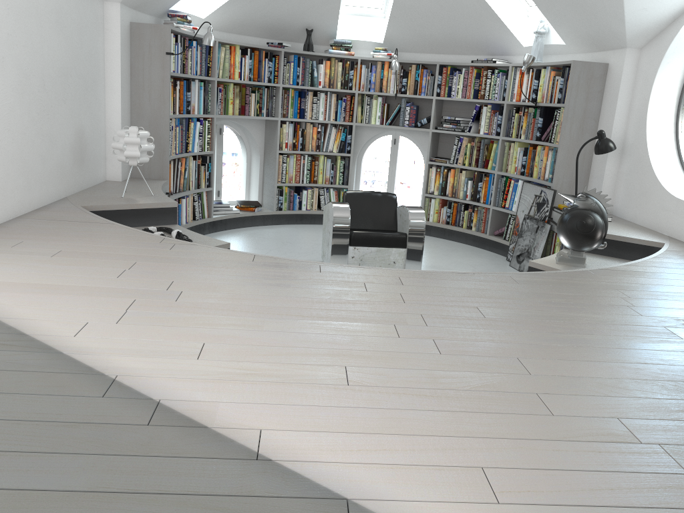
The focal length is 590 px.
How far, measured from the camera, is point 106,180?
518 centimetres

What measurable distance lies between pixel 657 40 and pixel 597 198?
6.04 ft

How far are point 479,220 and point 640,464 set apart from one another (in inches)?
216

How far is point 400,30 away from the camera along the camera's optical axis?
6.93 meters

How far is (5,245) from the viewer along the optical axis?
9.72ft

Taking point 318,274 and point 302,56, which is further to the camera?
point 302,56

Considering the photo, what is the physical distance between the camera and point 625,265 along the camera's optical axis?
357 cm

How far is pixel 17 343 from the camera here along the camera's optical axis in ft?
6.21

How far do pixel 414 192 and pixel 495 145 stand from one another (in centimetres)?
2601

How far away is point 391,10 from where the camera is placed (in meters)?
6.64

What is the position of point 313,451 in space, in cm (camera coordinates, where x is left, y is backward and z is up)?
(7, -143, -52)

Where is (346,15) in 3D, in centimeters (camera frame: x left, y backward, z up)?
(-5, -709, 268)

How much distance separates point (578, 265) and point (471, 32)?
3.51m

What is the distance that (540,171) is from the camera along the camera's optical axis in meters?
6.05

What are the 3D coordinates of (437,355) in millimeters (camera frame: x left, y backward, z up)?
(-332, -2049, -405)

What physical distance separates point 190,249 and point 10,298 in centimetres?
102

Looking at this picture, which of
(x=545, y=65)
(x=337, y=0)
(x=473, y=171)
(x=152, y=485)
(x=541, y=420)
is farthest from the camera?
(x=473, y=171)

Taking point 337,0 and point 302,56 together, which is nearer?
point 337,0

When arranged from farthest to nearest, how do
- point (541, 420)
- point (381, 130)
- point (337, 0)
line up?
point (381, 130)
point (337, 0)
point (541, 420)

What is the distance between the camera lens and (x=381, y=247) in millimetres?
5168

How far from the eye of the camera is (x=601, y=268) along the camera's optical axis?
344 cm

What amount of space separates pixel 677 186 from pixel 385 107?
11.3 feet

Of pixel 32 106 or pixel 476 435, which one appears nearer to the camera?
pixel 476 435
